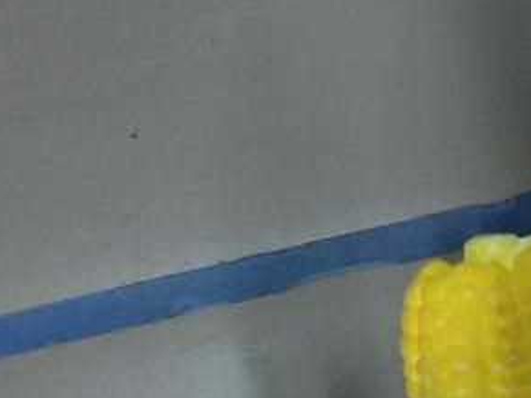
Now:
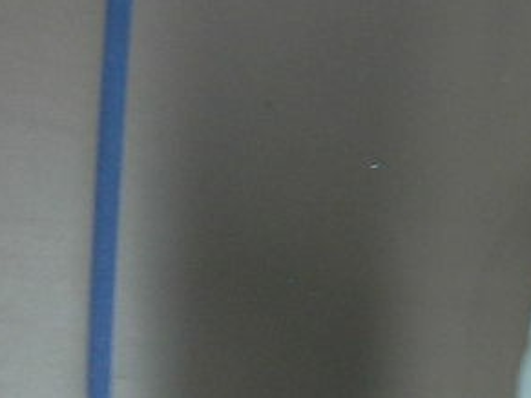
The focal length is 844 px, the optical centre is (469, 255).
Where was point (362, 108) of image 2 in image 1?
out of view
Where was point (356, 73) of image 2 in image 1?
out of view
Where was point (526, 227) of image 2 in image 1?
out of view
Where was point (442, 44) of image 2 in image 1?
out of view
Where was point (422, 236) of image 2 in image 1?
out of view
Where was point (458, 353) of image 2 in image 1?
out of view
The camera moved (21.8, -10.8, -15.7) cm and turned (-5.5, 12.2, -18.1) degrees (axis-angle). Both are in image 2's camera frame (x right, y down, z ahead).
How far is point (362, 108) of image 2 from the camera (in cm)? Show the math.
In image 1: out of view, so can't triangulate
Depth by eye ≈ 37.9 cm
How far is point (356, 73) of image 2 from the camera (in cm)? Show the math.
In image 1: out of view, so can't triangulate
Depth by eye ≈ 37.7 cm
